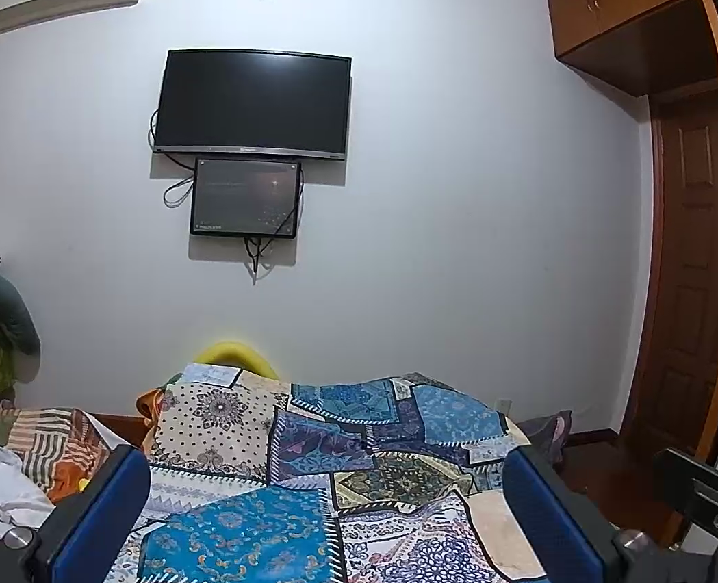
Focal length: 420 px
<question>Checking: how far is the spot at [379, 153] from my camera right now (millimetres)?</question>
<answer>1657</answer>
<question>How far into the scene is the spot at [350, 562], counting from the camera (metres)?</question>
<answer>0.404</answer>
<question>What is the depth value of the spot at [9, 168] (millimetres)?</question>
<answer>1305</answer>
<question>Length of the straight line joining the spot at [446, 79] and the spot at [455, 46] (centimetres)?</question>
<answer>20.0</answer>
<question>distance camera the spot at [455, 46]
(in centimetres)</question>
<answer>168.3</answer>
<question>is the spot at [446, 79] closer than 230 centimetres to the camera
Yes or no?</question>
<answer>yes</answer>
